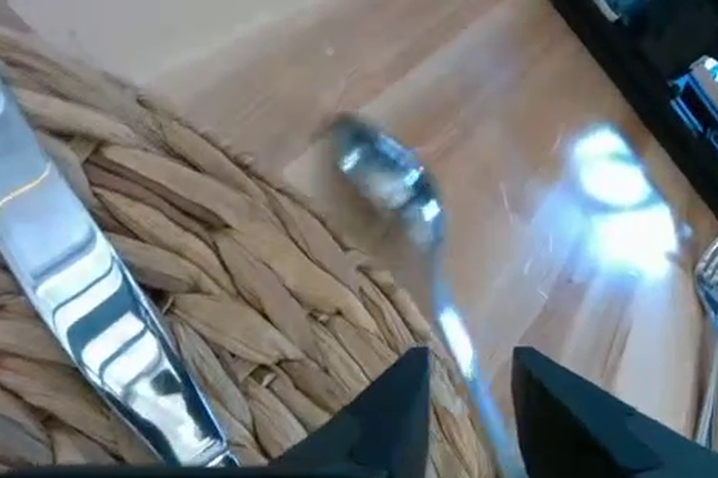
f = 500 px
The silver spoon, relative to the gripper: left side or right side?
Left
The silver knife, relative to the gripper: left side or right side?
Left
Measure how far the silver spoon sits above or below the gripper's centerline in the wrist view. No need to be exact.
Up by 2 cm
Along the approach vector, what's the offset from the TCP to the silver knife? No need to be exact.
1 cm
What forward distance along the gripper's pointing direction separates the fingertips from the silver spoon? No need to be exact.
9 cm
